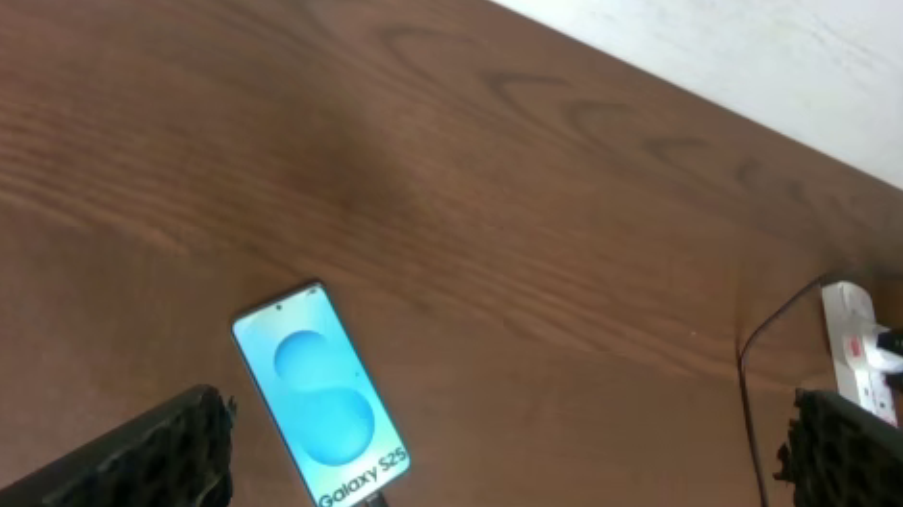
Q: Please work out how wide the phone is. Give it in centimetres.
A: 6.5
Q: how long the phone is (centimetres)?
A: 14.6
